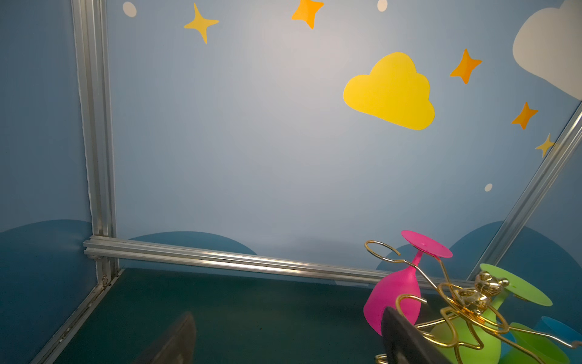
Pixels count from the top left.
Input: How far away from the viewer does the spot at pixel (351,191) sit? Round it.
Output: 56 cm
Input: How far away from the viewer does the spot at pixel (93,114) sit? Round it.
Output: 39 cm
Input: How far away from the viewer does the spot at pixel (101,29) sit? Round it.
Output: 36 cm
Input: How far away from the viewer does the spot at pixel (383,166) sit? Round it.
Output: 54 cm
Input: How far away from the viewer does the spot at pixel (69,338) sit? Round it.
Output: 36 cm
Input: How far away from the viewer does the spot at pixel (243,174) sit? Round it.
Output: 49 cm
